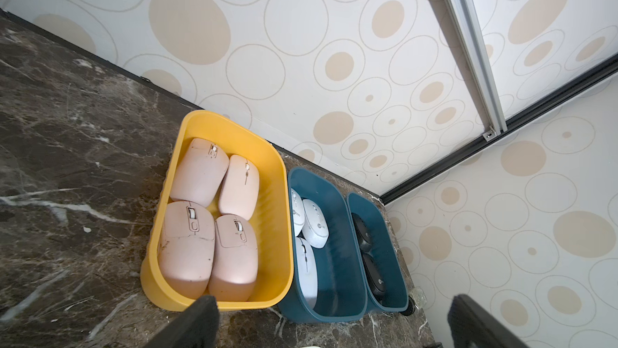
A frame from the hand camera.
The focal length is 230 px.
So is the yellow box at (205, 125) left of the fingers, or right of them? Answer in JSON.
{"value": "left"}

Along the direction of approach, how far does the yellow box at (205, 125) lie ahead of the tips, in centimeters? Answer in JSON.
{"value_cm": 27}

